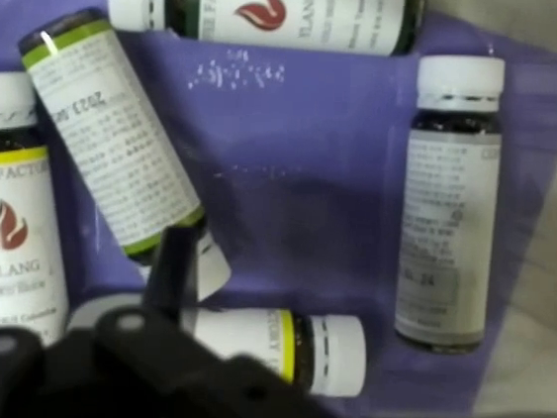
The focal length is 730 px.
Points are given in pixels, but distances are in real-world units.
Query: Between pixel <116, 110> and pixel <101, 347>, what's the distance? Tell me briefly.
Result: Around 0.086 m, point to point.
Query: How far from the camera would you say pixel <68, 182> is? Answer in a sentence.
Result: It's roughly 0.199 m from the lens.
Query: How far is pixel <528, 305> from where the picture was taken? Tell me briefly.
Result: Maybe 0.225 m.
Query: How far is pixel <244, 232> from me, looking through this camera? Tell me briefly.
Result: Somewhere near 0.209 m.
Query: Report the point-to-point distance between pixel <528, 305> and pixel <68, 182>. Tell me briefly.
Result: ~0.142 m
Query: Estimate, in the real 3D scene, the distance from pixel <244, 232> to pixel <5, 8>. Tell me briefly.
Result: About 0.090 m, straight-line.
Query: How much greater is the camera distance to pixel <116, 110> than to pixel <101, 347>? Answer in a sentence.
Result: It's 0.071 m farther away.
